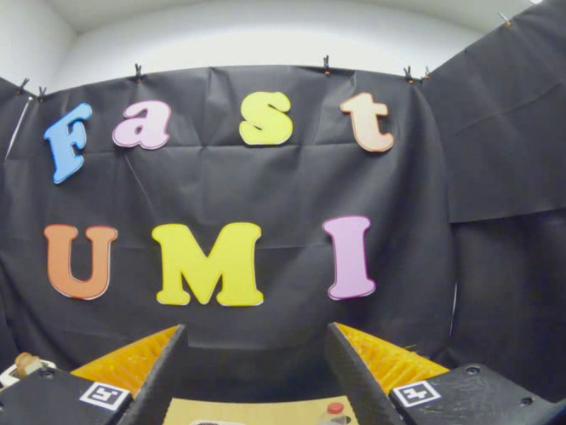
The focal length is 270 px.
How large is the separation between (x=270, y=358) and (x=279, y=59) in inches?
55.12

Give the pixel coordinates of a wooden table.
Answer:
(270,421)

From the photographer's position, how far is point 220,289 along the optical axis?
80.5 cm

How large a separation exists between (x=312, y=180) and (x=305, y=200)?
0.08 m

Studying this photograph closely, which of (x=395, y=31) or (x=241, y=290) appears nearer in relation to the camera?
(x=241, y=290)

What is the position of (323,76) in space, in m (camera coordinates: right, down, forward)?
(0.181, -0.665, 1.031)

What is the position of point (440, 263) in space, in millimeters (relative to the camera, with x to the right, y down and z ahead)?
(582, 215, 873)

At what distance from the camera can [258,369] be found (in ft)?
2.52

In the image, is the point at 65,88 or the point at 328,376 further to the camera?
the point at 65,88

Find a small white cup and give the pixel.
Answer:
(24, 367)

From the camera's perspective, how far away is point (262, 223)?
86.0cm

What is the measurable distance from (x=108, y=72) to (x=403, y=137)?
145.8cm

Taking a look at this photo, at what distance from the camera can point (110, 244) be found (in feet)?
2.53

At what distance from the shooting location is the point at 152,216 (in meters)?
0.81

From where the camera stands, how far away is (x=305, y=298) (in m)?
0.83

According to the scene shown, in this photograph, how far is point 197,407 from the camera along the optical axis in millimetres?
594

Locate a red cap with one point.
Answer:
(336, 408)

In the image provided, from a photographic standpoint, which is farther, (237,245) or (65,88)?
(65,88)

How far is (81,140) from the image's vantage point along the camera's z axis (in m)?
0.81

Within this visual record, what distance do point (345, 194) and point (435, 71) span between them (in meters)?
0.83
